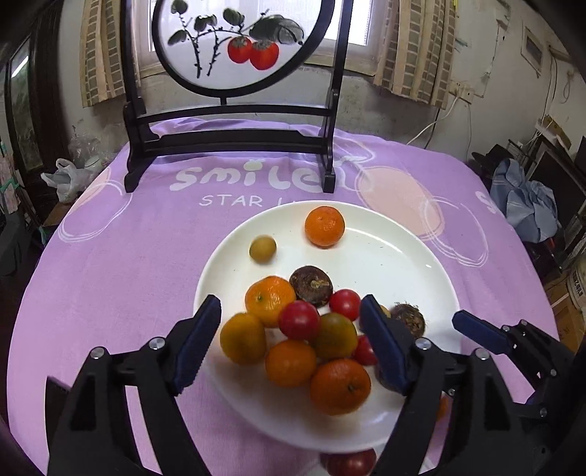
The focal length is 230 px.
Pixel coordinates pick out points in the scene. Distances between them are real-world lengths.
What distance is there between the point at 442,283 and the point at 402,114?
96.2cm

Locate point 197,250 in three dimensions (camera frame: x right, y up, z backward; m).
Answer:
(-0.103, -0.011, -0.239)

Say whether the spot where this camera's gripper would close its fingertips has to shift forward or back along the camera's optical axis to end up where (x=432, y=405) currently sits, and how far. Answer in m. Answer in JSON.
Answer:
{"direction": "back", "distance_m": 0.088}

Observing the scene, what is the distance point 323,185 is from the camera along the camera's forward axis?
1.095 feet

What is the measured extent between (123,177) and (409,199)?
50.8cm

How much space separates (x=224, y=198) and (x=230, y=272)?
125 millimetres

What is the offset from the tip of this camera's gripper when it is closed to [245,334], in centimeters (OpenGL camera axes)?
(-3.1, -3.1, -1.8)

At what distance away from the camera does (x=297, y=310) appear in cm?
15.1

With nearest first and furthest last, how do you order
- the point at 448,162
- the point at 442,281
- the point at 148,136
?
the point at 442,281 < the point at 148,136 < the point at 448,162

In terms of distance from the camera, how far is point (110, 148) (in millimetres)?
848

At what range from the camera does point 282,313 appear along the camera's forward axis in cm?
15.3

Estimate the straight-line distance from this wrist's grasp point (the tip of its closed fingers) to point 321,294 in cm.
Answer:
7.0

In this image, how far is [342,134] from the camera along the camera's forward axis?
0.456 metres

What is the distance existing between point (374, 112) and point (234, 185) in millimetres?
865

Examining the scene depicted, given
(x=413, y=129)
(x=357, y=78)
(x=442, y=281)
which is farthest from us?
(x=413, y=129)

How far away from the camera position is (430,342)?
0.070 metres

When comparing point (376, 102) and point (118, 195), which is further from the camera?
point (376, 102)

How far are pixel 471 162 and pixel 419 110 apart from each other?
488 millimetres

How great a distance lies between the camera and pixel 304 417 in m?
0.135

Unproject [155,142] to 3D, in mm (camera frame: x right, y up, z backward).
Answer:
(-246, 181, -331)

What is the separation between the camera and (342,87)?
77.3 cm

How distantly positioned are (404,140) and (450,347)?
1.069m

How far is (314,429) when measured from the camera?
124 mm

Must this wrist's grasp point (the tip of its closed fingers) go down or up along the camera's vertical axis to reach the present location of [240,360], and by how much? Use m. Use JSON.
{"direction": "down", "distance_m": 0.053}

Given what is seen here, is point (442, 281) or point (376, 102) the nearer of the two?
point (442, 281)

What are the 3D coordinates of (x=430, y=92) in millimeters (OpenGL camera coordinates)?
(550, 582, -608)

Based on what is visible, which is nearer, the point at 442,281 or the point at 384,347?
the point at 384,347
